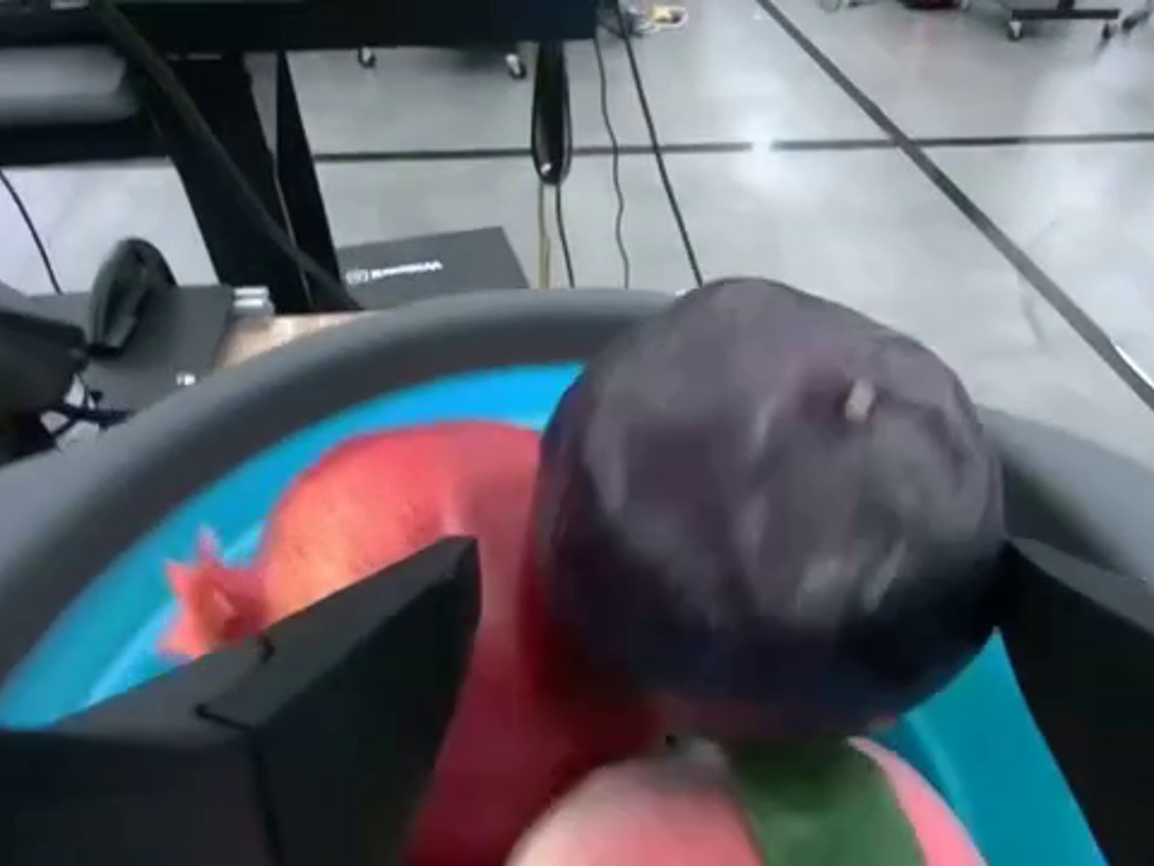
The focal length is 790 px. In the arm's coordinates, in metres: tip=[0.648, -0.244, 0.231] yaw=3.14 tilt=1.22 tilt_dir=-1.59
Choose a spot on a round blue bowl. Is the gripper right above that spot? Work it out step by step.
Round blue bowl: pixel (126, 590)
Where the gripper would land: (744, 572)
Gap right in the picture ~ -0.102 m
Gap up in the picture ~ 0.013 m, ignoring height (the point only appears below the landing spot because of the viewpoint)
Picture right, in the arm's axes = (cos(yaw), sin(yaw)) = (cos(3.14), sin(3.14)) = (-1.000, 0.002)
Picture up, in the arm's axes = (-sin(yaw), cos(yaw)) = (-0.002, -1.000)
Move = gap right * picture right + gap up * picture up = -0.102 * (-1.000, 0.002) + 0.013 * (-0.002, -1.000) = (0.102, -0.013) m
New position = tip + move = (0.648, -0.244) + (0.102, -0.013) = (0.750, -0.257) m
Distance to move = sqrt(0.102**2 + (-0.013)**2) = 0.103 m
Lined up (within 0.02 m)? 0.103 >= 0.02, so no
